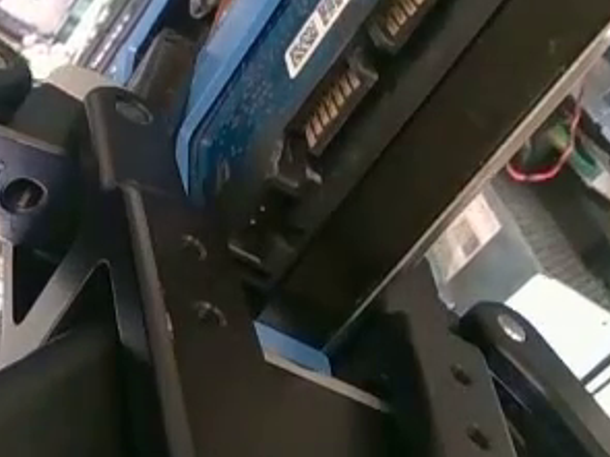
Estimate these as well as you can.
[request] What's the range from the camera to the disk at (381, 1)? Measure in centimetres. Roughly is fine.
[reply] 9
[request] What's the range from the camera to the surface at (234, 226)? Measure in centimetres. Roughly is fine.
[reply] 10
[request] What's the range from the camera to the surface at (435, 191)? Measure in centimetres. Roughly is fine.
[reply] 10
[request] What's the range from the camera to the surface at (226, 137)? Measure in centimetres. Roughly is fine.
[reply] 11
